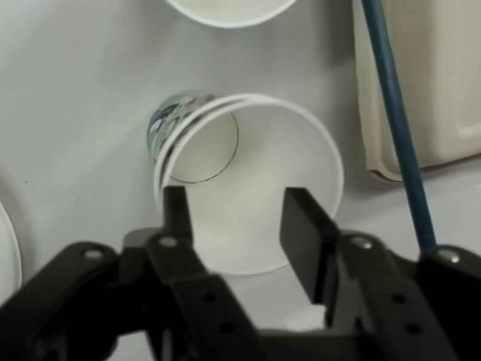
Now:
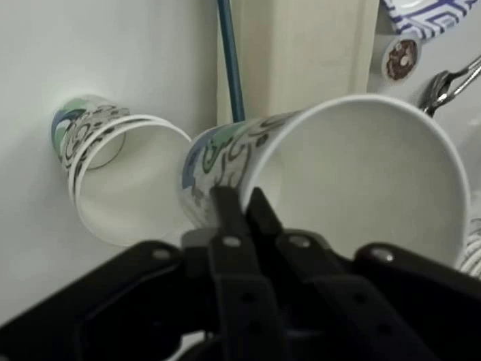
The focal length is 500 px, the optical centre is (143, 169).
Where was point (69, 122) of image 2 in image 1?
[160, 122]
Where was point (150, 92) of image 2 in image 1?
[267, 81]
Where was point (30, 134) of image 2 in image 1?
[123, 142]
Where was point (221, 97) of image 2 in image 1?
[361, 77]
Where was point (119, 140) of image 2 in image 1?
[231, 144]
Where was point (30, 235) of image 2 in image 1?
hidden
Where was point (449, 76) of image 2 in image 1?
out of view
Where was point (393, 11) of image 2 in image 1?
out of view
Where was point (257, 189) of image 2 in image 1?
moved
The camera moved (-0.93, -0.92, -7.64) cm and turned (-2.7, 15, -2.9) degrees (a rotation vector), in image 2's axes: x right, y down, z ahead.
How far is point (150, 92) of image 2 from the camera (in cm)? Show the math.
In image 1: (267, 81)
Lens distortion: small
With the camera's turn undone = (267, 81) rotated by (2.7, -15, 2.9) degrees = (139, 62)
Shift in y = 62 - 92 = -30 px
Pixels from centre = 62 - 169 = -107 px
Depth = (focal length * move down - pixels from centre * move ahead) / shift = (500 * (-0.92) - (-107) * (-7.64)) / (-30) = (-460 - 817.48) / (-30) = -1277.48 / (-30) = 42.6 cm
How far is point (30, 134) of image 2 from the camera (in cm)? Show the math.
In image 1: (123, 142)
Lens distortion: small
With the camera's turn undone = (123, 142) rotated by (2.7, -15, 2.9) degrees = (-11, 112)
Shift in x = -11 - 30 = -41 px
Pixels from centre = -11 - 143 = -154 px
Depth = (focal length * move right - pixels from centre * move ahead) / shift = (500 * (-0.93) - (-154) * (-7.64)) / (-41) = (-465 - 1176.56) / (-41) = -1641.56 / (-41) = 40.0 cm
